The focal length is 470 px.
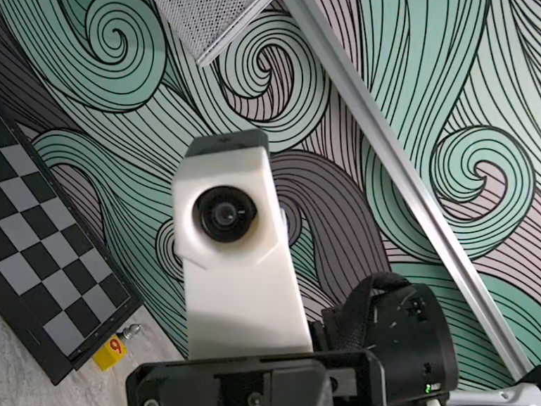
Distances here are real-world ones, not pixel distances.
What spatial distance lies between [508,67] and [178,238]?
58.7cm

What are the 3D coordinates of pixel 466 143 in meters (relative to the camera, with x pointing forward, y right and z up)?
(0.673, 0.249, 0.064)

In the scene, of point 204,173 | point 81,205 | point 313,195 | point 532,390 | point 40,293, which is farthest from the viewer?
point 81,205

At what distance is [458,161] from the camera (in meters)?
0.679

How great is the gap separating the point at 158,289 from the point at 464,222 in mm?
477

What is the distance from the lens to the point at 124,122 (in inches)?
28.33

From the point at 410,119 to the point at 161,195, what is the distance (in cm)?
36.9

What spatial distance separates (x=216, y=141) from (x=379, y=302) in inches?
5.52

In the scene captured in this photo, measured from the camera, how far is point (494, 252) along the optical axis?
703 mm

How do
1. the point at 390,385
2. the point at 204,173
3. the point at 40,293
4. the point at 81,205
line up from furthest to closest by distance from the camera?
the point at 81,205 → the point at 40,293 → the point at 390,385 → the point at 204,173

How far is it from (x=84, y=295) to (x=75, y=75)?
0.326 m

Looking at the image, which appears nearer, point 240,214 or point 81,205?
point 240,214

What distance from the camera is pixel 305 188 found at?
71.3cm

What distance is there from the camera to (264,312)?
0.188m

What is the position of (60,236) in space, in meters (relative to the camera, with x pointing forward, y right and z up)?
(0.579, -0.269, -0.040)

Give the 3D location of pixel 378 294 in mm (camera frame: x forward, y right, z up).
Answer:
(277, 61, -51)

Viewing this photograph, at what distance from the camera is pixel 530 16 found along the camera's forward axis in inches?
24.78

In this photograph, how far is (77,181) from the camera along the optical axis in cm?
75.1

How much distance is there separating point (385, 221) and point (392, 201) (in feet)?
0.092

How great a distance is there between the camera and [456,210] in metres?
0.694

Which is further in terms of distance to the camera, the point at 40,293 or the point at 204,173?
the point at 40,293

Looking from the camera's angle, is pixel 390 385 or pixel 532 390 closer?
pixel 390 385

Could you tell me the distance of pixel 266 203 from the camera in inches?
6.77
